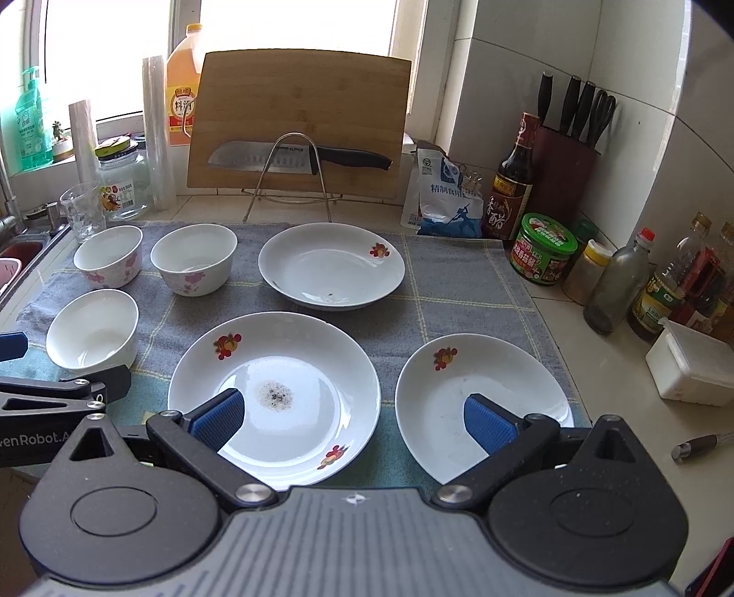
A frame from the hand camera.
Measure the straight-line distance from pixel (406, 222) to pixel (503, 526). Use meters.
~0.574 m
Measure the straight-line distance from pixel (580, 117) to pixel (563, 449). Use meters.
~0.628 m
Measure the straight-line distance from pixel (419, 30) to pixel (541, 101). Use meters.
~0.296 m
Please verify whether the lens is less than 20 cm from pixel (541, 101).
Nope
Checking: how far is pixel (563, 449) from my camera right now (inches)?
Roughly 3.0 in from the viewpoint.
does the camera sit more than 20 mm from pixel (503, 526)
Yep
